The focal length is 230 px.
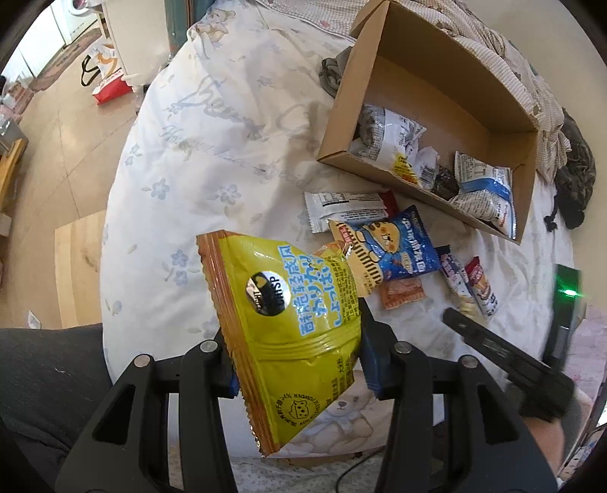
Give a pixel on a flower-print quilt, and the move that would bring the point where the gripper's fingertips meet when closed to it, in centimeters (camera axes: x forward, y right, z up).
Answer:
[213,159], offset (8.1, -9.2, 11.8)

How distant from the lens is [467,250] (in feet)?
0.913

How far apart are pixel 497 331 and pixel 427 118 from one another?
1.142 feet

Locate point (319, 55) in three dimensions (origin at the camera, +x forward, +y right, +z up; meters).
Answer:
(0.293, 0.024, 0.309)

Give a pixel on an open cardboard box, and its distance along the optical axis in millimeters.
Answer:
[448,76], 201 millimeters

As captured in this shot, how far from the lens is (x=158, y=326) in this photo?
169mm

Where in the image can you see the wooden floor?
(76, 125)

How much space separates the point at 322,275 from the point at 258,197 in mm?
150

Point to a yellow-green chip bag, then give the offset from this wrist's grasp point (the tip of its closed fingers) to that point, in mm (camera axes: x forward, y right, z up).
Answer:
(292, 326), offset (-60, -4, 8)

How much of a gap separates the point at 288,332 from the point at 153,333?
0.169 meters

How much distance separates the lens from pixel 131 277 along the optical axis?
6.77 inches

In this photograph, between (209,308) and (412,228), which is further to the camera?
(412,228)

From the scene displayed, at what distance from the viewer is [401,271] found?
0.210 metres

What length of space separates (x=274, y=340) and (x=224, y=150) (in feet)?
0.680

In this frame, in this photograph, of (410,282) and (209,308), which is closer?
(209,308)

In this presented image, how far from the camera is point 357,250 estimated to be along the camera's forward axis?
0.654 feet

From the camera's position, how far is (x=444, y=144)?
0.868ft

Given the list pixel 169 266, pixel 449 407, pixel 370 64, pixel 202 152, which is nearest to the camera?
pixel 449 407

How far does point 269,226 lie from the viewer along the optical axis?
8.39 inches

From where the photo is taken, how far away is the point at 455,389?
5.6 cm

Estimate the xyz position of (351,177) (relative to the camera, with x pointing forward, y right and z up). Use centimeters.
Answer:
(24.8, 5.1, 7.2)
